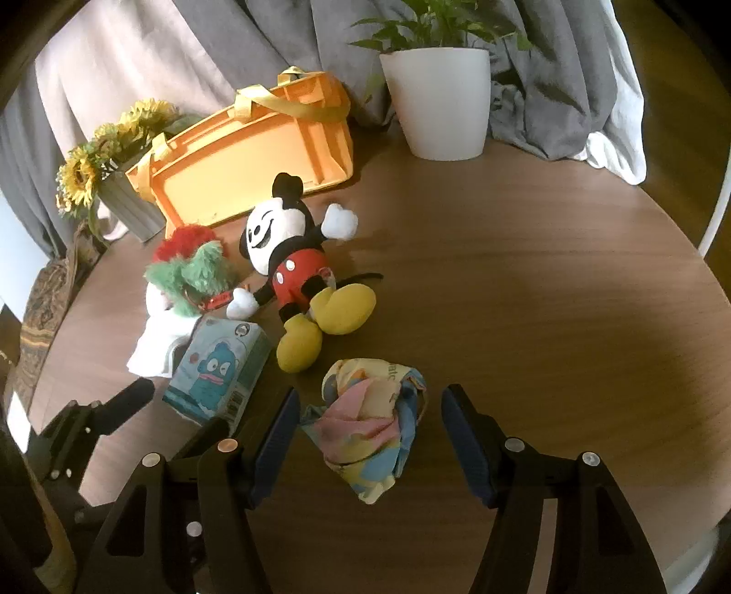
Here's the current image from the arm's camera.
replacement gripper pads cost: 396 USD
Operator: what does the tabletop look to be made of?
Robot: It looks like wood or a wood-grain laminate.
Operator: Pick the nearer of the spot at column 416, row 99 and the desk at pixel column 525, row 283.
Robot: The desk at pixel column 525, row 283 is closest.
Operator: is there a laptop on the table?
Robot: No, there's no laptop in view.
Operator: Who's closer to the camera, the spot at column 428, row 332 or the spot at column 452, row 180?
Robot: The spot at column 428, row 332 is in front.
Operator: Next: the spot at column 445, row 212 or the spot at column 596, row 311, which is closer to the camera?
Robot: The nearer one is the spot at column 596, row 311.
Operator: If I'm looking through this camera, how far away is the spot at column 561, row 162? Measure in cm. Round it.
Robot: Estimated at 28 centimetres.
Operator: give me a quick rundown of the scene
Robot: A brown table holds a Mickey Mouse plush, a small box with a blue character on it, a fuzzy red and green item and a crumpled multicolored piece between the black gripper fingers. Behind them are an orange basket with yellow straps, sunflowers in a planter and a leafy plant in a white pot. Grey curtains hang at the back.
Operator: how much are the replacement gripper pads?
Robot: They cost 396 USD.
